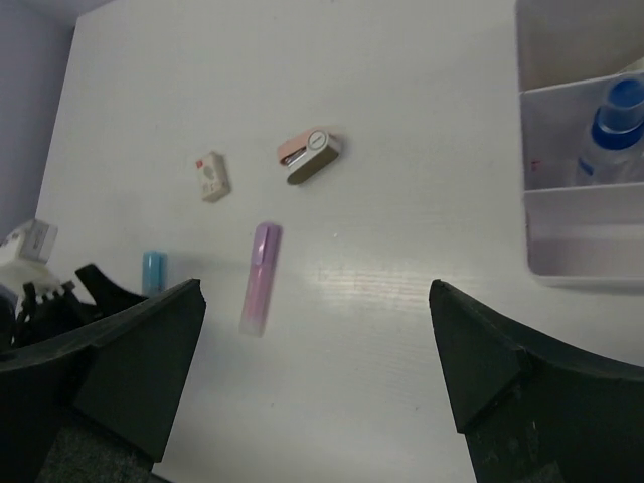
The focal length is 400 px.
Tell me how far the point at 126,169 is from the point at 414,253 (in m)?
0.45

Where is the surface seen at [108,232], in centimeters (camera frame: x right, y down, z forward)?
(-32.1, -0.8, 56.5)

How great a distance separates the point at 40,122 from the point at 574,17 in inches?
34.15

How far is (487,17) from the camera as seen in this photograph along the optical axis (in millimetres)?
345

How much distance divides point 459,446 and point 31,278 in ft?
1.23

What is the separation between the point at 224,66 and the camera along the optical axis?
1.657 ft

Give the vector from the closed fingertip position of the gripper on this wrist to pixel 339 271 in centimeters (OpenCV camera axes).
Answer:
(1.4, 1.1, 22.4)

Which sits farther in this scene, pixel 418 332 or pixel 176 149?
pixel 176 149

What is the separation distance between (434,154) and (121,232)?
0.44m

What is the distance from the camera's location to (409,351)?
12.94 inches

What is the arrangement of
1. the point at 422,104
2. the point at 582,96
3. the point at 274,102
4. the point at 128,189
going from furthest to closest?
the point at 128,189
the point at 274,102
the point at 422,104
the point at 582,96

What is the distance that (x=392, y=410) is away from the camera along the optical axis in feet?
1.07

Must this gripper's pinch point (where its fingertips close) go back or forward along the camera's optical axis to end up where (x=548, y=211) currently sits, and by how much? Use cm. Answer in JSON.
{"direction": "forward", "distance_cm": 10.3}

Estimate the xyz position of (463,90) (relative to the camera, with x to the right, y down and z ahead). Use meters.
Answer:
(0.116, -0.131, 0.345)

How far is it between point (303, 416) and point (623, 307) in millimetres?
273

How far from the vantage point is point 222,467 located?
400 mm

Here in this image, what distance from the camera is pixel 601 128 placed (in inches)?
7.54

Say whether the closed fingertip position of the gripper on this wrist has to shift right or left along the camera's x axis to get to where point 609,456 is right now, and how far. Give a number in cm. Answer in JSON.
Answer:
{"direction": "right", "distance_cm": 4.6}

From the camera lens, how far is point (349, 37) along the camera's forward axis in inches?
16.36

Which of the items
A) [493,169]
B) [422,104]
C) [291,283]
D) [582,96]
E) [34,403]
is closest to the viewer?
[34,403]

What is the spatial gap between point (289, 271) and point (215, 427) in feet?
0.60

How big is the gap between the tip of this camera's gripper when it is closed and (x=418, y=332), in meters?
0.20

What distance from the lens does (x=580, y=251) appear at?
0.918 ft

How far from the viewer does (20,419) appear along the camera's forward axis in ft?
0.21

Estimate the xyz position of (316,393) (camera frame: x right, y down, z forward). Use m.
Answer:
(-0.013, 0.143, 0.363)

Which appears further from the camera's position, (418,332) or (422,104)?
(422,104)
